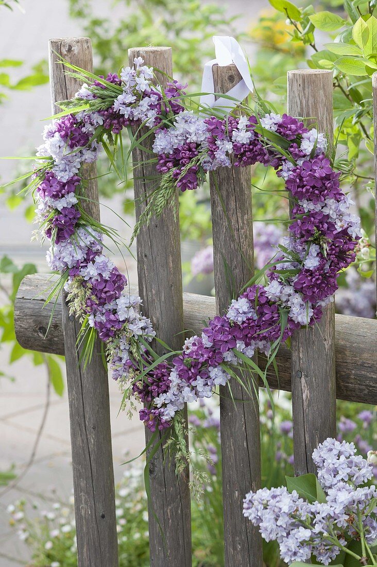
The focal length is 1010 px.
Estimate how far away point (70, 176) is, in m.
1.251
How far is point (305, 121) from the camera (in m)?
1.194
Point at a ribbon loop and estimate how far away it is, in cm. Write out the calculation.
Pixel: (223, 60)
Opposite edges: (223, 108), (230, 36)
Apparent size = √((230 - 223)² + (108 - 36)²) = 72 px
Physical size ≈ 8.6 cm
Depth = focal length × physical size / apparent size = 1010 × 8.6 / 72 = 120.6 cm
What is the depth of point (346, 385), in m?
1.277
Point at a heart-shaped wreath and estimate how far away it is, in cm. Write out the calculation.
Pixel: (189, 171)
Opposite edges: (67, 63), (271, 361)
Apparent size = √((271 - 67)² + (361 - 63)²) = 361 px
Physical size ≈ 43.4 cm
Depth = focal length × physical size / apparent size = 1010 × 43.4 / 361 = 121.4 cm
